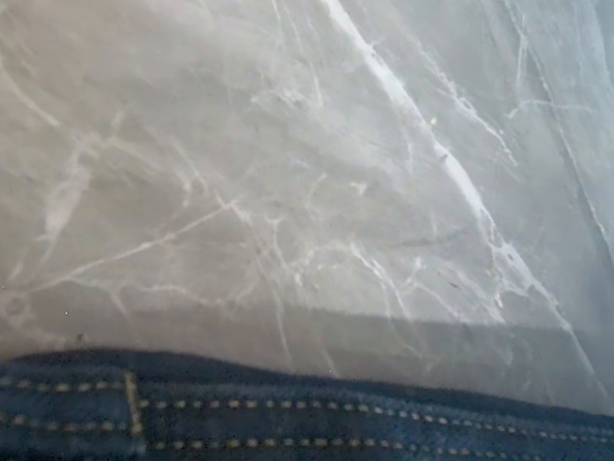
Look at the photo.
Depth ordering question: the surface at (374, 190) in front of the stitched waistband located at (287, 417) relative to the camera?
No
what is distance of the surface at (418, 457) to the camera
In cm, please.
Around 11.6 cm.
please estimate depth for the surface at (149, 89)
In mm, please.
115 mm, roughly.
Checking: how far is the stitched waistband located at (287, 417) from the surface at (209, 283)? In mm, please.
approx 30 mm
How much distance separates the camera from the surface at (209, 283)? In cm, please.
Estimated at 11.9 cm.
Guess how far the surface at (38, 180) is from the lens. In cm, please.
Its depth is about 10.2 cm.
